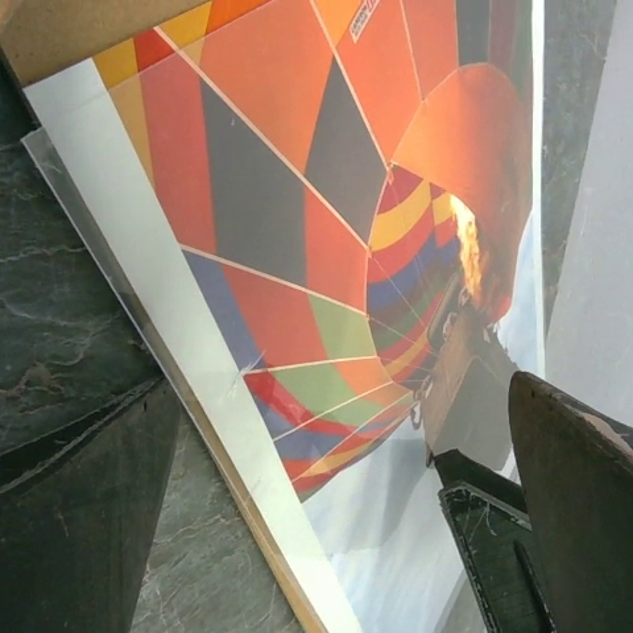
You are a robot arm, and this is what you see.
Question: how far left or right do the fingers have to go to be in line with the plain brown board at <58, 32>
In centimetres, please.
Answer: left by 5.4

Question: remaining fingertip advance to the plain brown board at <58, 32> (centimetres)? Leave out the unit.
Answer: 3.1

